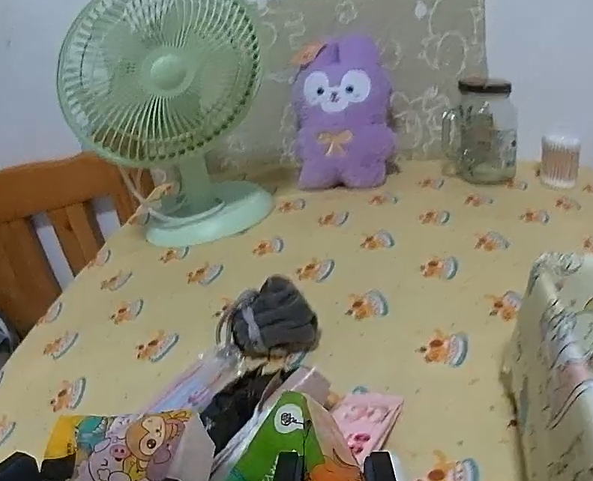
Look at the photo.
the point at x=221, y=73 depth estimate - 46 cm
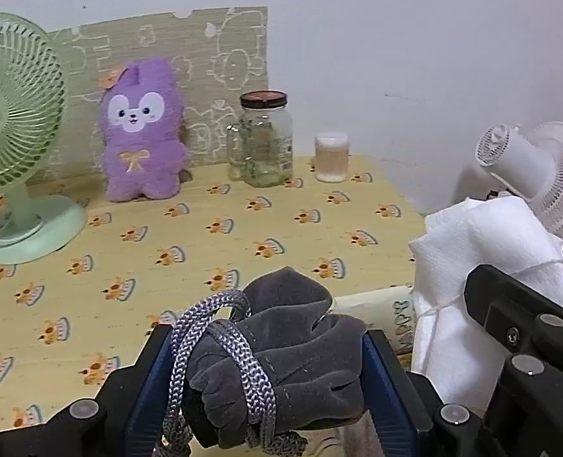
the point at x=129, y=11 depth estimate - 54 cm
